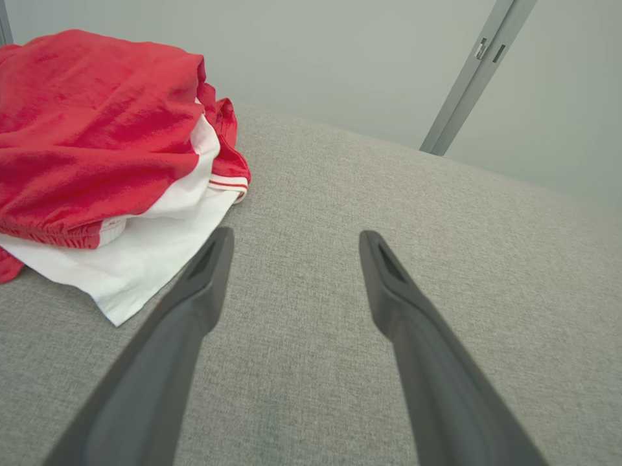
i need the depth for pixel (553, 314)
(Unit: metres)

It's 0.254 metres away.

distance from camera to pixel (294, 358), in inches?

I'd say 6.8 inches.

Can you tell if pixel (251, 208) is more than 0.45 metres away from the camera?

Nope

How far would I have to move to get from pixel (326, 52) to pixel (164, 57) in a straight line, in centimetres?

Straight line: 46.8 centimetres.

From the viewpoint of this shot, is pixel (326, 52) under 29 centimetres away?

Nope

